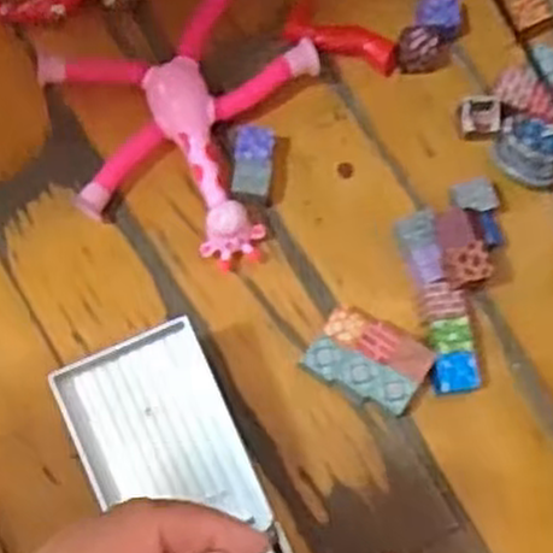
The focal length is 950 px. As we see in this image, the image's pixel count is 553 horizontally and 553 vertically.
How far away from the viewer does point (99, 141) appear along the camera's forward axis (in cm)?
57.6

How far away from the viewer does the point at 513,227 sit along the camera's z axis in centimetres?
57.7

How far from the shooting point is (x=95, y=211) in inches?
21.66

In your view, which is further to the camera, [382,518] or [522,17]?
[522,17]

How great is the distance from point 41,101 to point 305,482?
277 millimetres

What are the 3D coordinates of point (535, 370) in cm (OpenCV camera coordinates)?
(14.8, 5.4, 55.5)

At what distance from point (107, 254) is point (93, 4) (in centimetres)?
16.3

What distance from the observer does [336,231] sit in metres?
0.57

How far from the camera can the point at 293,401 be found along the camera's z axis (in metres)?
0.54

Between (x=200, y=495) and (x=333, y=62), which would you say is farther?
(x=333, y=62)

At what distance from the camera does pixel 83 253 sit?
0.56 metres

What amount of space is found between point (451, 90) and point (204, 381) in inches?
9.93

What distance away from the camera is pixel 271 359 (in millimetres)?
541

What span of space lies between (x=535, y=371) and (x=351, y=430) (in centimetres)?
11.2

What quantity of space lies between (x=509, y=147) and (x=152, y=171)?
20.7 centimetres

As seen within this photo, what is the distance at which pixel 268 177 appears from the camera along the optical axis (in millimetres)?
559

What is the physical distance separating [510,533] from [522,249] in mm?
164

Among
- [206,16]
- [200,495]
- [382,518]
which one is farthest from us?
[206,16]

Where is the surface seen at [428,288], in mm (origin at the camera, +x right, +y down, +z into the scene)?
(85, 7, 542)

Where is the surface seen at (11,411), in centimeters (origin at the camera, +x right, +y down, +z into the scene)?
(-14.8, 7.5, 52.0)

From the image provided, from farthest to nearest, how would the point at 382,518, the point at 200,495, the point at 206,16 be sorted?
the point at 206,16, the point at 382,518, the point at 200,495

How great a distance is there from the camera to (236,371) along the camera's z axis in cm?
53.6

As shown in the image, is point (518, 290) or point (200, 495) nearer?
point (200, 495)
